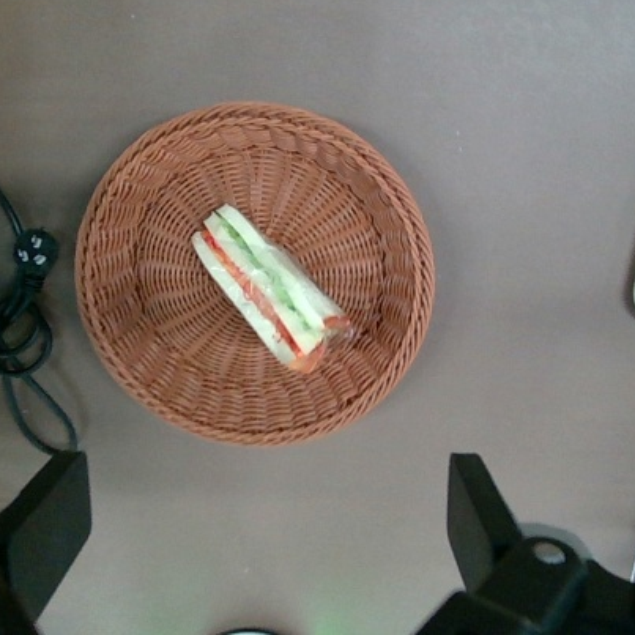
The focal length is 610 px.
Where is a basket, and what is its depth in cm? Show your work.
Pixel: (303, 177)
Opposite edges: (78, 254), (432, 293)
Apparent size = √((432 - 78)² + (293 - 254)²) = 356 px
Physical size ≈ 28.8 cm
Distance from the camera = focal length · physical size / apparent size = 610 · 28.8 / 356 = 49.3 cm
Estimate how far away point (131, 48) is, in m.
0.501
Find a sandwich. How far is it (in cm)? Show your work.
Pixel: (274, 295)
Opposite edges: (241, 311), (293, 261)
Apparent size = √((293 - 241)² + (311 - 261)²) = 72 px
Physical size ≈ 5.7 cm
Distance from the camera = focal length · physical size / apparent size = 610 · 5.7 / 72 = 48.3 cm
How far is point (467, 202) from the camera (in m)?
0.538
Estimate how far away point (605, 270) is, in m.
0.555
